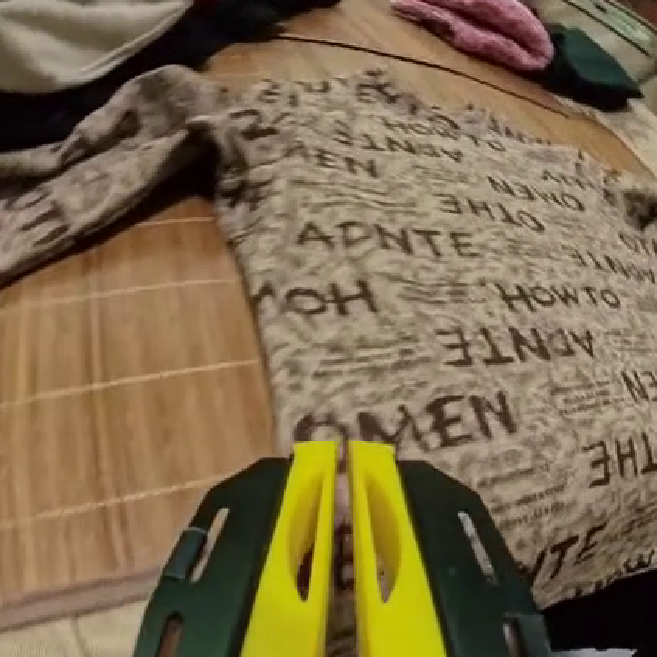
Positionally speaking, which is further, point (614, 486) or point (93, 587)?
point (614, 486)

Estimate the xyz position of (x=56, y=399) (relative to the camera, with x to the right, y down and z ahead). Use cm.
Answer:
(-18.1, 3.7, 25.7)

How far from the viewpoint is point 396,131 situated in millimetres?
611

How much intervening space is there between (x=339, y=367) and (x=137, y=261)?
18.9 centimetres

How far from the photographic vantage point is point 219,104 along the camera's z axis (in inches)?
17.90

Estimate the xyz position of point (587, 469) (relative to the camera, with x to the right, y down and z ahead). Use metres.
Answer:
(0.225, 0.109, 0.322)

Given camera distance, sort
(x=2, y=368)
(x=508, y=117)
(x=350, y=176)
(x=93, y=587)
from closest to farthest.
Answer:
(x=93, y=587), (x=2, y=368), (x=350, y=176), (x=508, y=117)

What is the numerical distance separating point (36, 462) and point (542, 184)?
0.740m

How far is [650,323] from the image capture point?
50.3 centimetres

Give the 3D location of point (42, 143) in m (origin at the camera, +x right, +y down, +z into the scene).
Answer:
(-0.304, -0.221, 0.412)

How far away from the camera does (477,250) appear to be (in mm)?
471

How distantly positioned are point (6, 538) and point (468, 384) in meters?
0.347

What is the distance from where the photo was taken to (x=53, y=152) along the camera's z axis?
40.7 centimetres

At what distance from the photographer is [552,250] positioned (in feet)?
1.736

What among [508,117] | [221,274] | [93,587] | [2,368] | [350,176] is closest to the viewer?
[93,587]

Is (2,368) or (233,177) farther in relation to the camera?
(233,177)

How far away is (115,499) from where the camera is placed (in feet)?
0.745

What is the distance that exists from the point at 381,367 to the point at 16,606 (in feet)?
0.967

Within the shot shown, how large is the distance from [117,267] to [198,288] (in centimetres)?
7.1

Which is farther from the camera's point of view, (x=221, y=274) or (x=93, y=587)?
(x=221, y=274)

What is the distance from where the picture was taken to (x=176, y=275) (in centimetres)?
35.0

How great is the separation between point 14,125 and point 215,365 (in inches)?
15.01

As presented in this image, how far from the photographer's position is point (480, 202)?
1.781 feet
